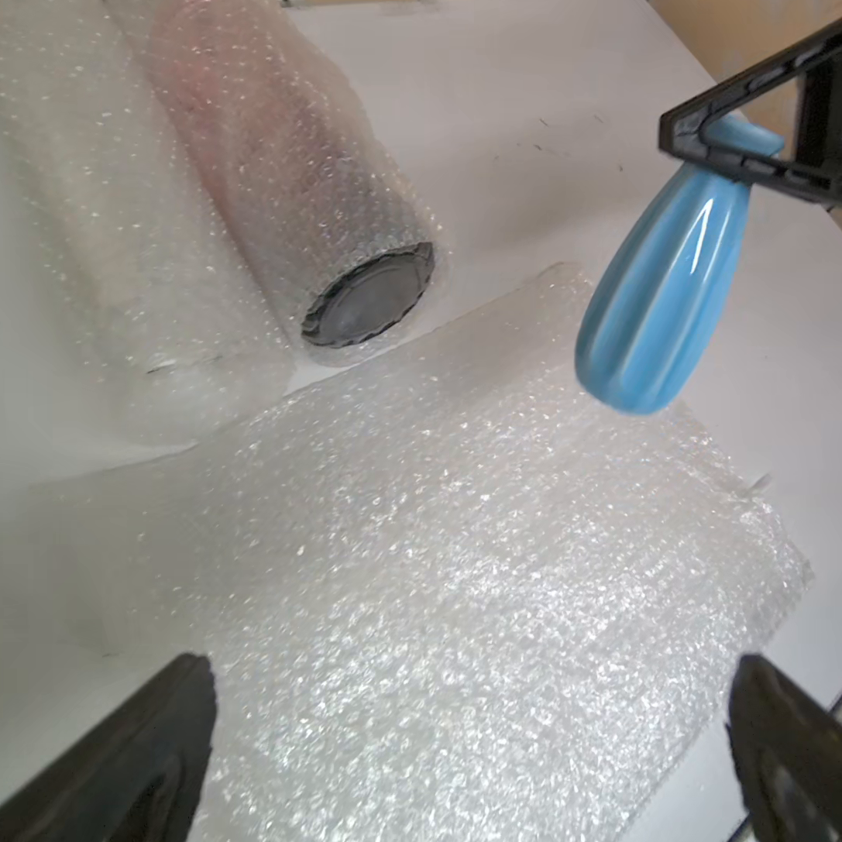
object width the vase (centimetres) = 5.5
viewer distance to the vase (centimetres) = 23.3
